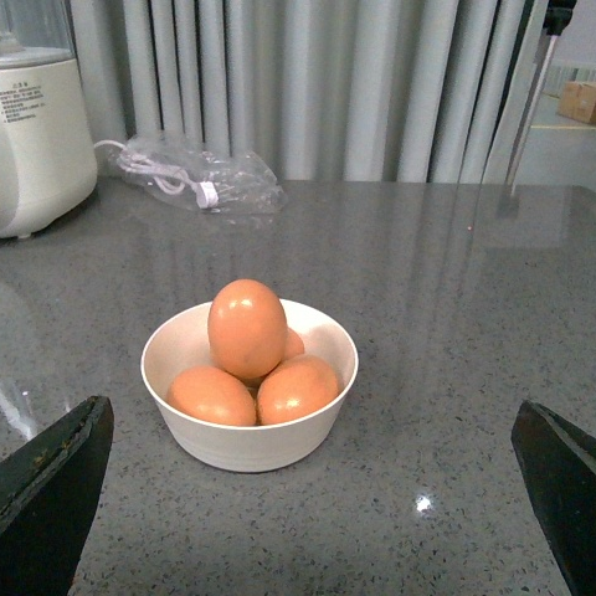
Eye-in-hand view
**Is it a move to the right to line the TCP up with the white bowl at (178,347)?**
No.

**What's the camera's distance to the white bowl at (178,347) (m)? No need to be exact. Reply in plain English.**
About 0.30m.

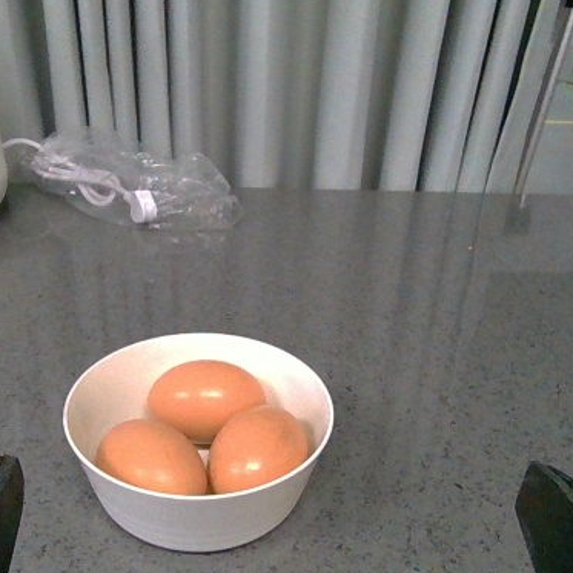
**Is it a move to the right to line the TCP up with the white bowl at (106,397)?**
No.

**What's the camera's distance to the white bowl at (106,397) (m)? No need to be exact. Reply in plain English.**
About 0.30m.

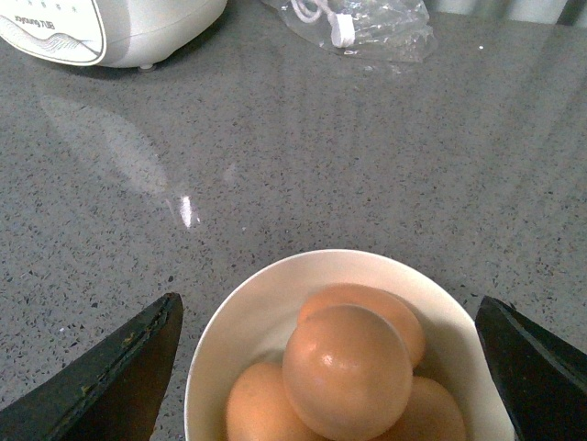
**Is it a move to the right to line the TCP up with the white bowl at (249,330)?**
No.

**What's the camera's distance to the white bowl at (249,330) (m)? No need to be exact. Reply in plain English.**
About 0.16m.

